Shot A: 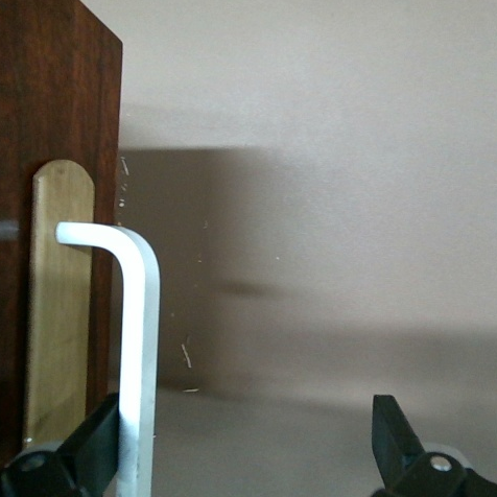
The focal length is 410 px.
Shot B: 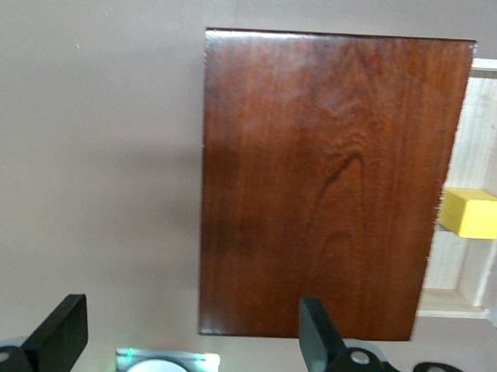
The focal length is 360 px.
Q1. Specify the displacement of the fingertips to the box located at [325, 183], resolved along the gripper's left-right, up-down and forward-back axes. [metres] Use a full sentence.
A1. My fingers reach the box located at [325, 183] once I move 0.123 meters right, 0.028 meters up and 0.215 meters forward.

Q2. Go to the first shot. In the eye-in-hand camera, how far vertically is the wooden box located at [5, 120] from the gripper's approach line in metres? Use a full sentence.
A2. To bring the jaws onto the wooden box located at [5, 120] vertically in the wrist view, the gripper should travel 0.107 meters up.

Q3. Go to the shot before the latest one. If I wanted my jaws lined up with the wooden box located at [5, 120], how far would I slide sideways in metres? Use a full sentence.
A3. Laterally, the wooden box located at [5, 120] lies away from the gripper tips by 0.078 meters left.

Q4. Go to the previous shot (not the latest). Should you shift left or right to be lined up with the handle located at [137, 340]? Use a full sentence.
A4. For alignment with the handle located at [137, 340], the direction of travel is left.

